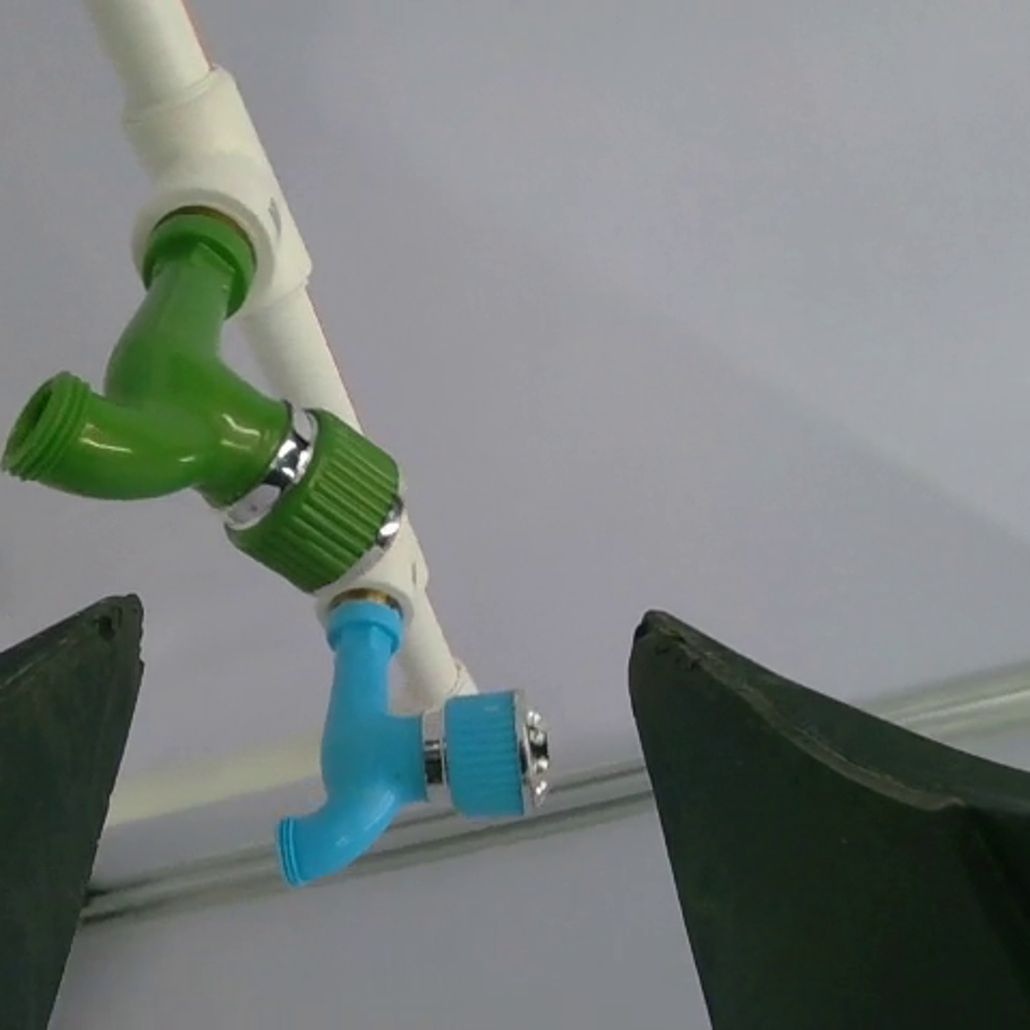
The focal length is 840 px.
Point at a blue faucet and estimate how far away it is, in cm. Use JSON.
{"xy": [383, 760], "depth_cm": 26.5}
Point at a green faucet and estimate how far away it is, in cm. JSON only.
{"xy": [307, 488], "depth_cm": 18.0}
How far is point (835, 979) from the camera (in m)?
0.078
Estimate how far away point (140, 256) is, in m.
0.223
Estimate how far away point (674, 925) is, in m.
0.566
